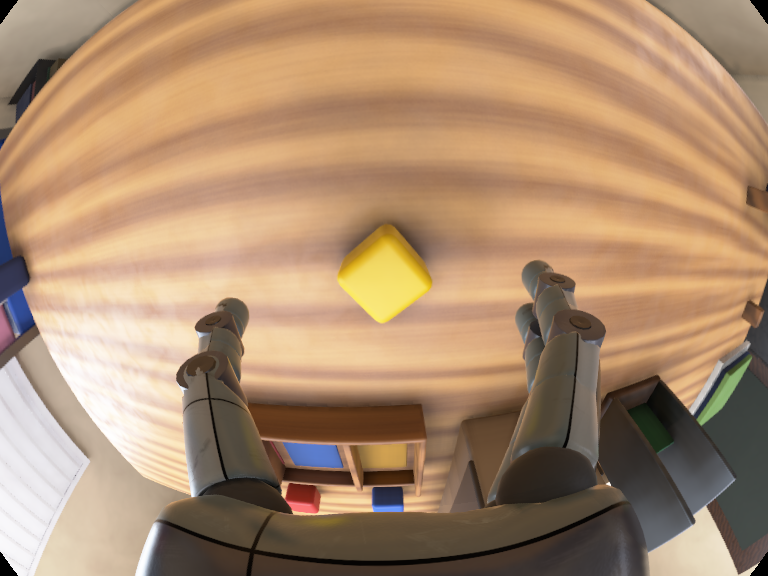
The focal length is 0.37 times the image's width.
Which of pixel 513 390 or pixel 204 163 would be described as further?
pixel 513 390

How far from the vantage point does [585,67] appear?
121 millimetres

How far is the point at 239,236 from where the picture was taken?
17.5cm

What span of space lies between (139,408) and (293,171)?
0.40m

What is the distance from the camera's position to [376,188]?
164 millimetres

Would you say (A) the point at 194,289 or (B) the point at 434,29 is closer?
(B) the point at 434,29

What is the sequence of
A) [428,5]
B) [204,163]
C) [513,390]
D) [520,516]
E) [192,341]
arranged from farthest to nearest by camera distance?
1. [513,390]
2. [192,341]
3. [204,163]
4. [428,5]
5. [520,516]

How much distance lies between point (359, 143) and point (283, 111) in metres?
0.05

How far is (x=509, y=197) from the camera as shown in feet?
0.55

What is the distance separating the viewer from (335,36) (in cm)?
12.1

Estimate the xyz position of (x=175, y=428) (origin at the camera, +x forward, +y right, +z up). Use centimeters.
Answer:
(27.8, -28.8, -19.4)

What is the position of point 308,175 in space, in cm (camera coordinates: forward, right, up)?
(16.0, -4.7, 7.0)

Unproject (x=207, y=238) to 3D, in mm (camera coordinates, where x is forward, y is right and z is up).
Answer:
(174, -128, 36)

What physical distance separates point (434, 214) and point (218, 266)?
0.520 feet

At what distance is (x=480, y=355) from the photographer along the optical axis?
0.22 m

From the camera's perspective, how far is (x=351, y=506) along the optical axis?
1.160 feet

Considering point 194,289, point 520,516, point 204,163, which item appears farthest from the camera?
point 194,289

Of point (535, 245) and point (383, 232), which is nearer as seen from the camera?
point (383, 232)

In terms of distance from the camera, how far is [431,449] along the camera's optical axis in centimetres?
27.7

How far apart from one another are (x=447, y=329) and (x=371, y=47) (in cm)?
20.3

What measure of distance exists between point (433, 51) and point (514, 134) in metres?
0.07

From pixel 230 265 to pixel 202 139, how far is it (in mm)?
94

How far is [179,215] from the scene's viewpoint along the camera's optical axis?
166 millimetres
